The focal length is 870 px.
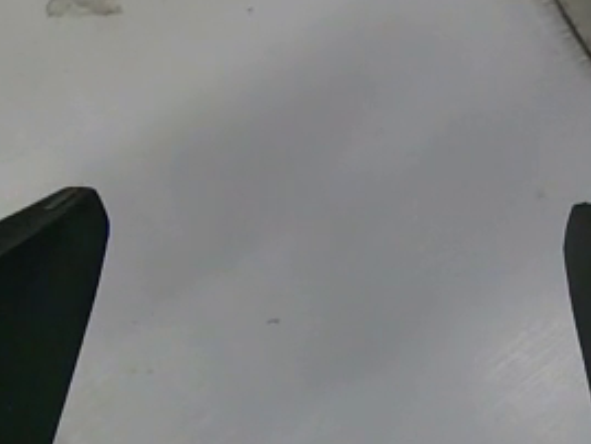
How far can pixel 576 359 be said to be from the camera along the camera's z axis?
0.42 m

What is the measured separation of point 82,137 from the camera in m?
0.37

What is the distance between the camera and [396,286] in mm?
398

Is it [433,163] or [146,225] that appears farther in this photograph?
[433,163]

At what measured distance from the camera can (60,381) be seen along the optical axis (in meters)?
0.14

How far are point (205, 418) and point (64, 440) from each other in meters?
0.06

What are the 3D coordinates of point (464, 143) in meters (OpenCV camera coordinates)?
(0.081, -0.037, 0.406)

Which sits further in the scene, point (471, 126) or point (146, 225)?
point (471, 126)

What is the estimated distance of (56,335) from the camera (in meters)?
0.14

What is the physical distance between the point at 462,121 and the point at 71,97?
0.18 metres

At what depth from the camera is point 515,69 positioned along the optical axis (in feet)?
1.35

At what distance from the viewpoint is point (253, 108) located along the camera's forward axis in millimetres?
386

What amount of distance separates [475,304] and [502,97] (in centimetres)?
10.0

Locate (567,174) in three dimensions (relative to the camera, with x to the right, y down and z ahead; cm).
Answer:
(13.4, -2.3, 41.7)

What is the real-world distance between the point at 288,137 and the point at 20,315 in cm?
27.3

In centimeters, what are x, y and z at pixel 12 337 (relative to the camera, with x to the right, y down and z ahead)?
(-3.7, 1.5, 12.1)

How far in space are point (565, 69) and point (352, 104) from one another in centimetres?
11.3

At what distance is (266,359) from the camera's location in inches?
15.19

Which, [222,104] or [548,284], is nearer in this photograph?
[222,104]

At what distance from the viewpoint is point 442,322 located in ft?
1.32

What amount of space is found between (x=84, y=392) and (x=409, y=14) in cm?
22.0
